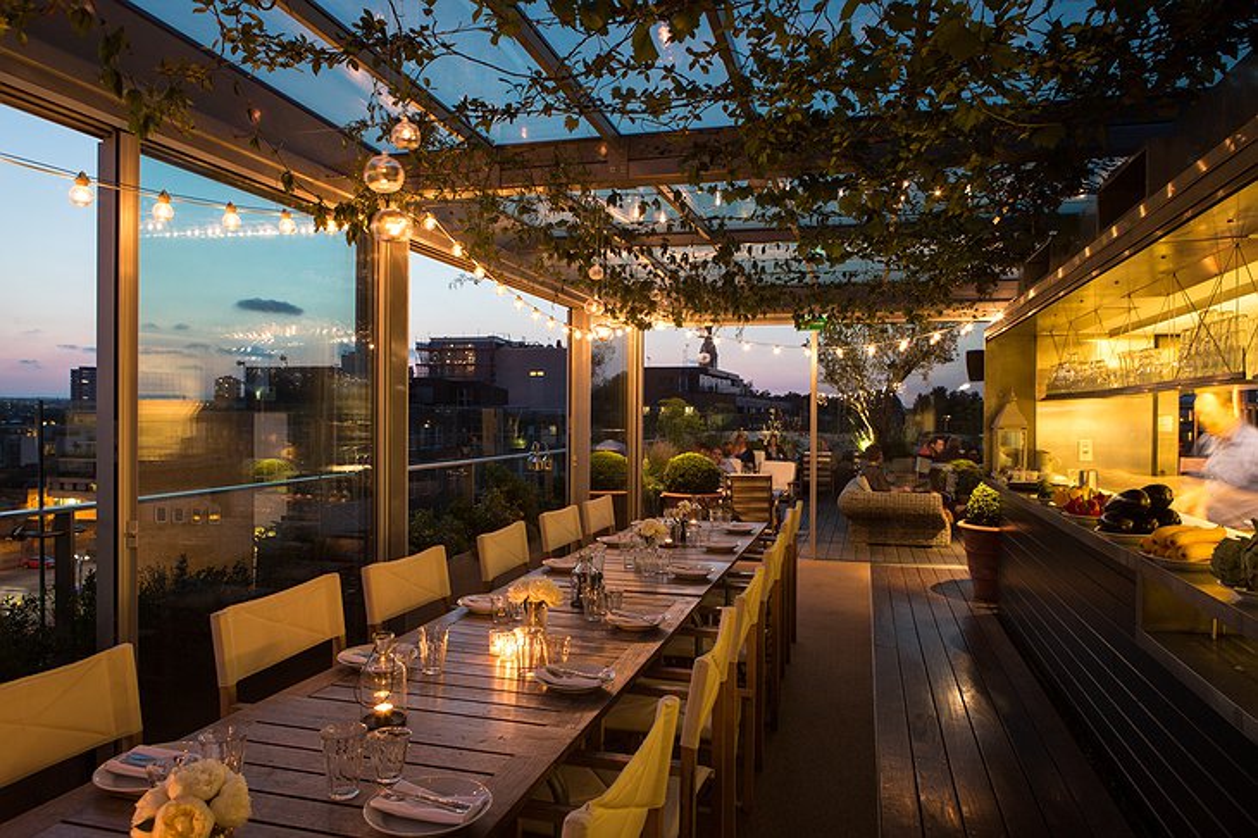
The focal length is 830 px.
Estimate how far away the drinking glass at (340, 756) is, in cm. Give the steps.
Opposite edges: (342, 721), (342, 801)
Actual size ~ 17.8 cm
Apparent size = 801 - 721 = 80 px
Distance = focal length * actual size / apparent size = 830 * 17.8 / 80 = 184.7 cm
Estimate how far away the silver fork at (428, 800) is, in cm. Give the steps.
Opposite edges: (386, 793), (471, 807)
Actual size ~ 18.8 cm
Apparent size = sqrt((471 - 386)**2 + (807 - 793)**2) = 86 px
Distance = focal length * actual size / apparent size = 830 * 18.8 / 86 = 181.4 cm
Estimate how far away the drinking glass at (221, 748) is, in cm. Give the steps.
Opposite edges: (196, 744), (246, 744)
Actual size ~ 11.1 cm
Apparent size = 246 - 196 = 50 px
Distance = focal length * actual size / apparent size = 830 * 11.1 / 50 = 184.3 cm
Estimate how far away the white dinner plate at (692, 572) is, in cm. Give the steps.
Opposite edges: (668, 571), (712, 570)
Actual size ~ 23.4 cm
Apparent size = sqrt((712 - 668)**2 + (571 - 570)**2) = 44 px
Distance = focal length * actual size / apparent size = 830 * 23.4 / 44 = 441.4 cm
